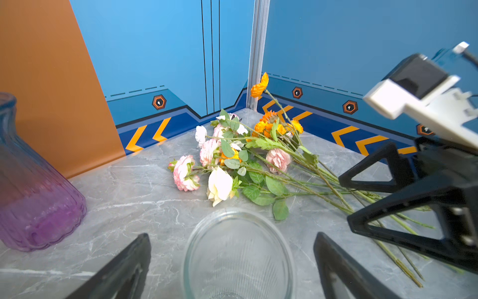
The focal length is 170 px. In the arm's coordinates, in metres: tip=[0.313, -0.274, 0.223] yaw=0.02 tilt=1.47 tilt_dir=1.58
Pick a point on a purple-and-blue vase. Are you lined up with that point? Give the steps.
Purple-and-blue vase: pixel (33, 197)
Going straight down, the gripper lands: below the picture
Offset right in the picture ~ -0.294 m
Offset up in the picture ~ 0.130 m
Picture right, in the arm's axes = (cos(yaw), sin(yaw)) = (cos(0.02), sin(0.02)) = (1.000, 0.020)
Picture up, in the arm's axes = (-sin(yaw), cos(yaw)) = (-0.020, 1.000)
Move = offset right * picture right + offset up * picture up = -0.294 * (1.000, 0.020) + 0.130 * (-0.020, 1.000) = (-0.297, 0.124) m
New position = tip + move = (0.313, -0.274) + (-0.297, 0.124) = (0.016, -0.150) m
Distance to move = sqrt((-0.297)**2 + 0.124**2) = 0.322 m
Lined up (within 0.02 m)? 0.322 >= 0.02, so no
